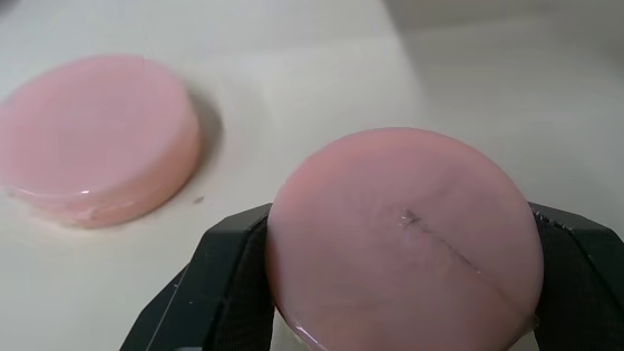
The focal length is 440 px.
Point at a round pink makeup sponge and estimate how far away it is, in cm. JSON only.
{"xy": [405, 251], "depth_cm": 7.9}
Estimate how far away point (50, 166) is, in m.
0.113
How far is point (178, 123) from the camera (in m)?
0.124
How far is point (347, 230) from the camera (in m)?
0.082
